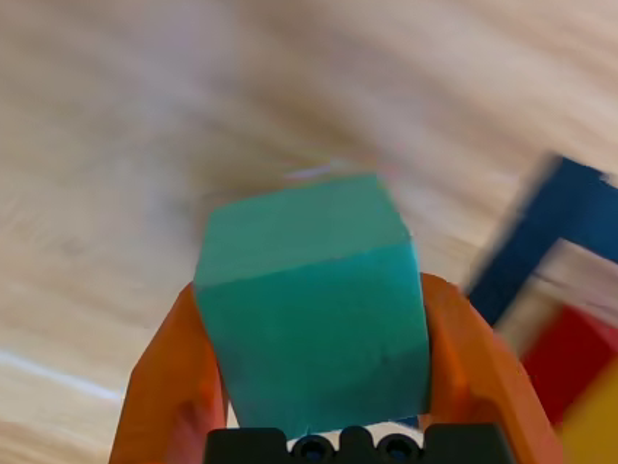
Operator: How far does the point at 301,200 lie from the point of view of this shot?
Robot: 133 mm
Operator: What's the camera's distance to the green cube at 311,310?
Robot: 109 mm
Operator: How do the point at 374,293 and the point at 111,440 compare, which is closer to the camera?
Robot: The point at 374,293
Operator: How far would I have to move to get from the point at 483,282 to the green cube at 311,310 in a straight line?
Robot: 90 mm
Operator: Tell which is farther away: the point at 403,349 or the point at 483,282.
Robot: The point at 483,282
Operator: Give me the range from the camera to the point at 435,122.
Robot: 159 mm
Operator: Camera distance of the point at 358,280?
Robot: 107 mm
